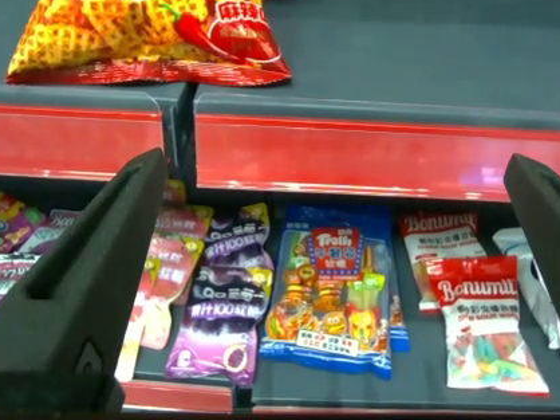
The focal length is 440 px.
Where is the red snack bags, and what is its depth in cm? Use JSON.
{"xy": [146, 4], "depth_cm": 19.3}
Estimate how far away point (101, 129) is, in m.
0.21
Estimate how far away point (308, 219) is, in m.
0.57
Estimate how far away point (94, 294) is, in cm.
8.1
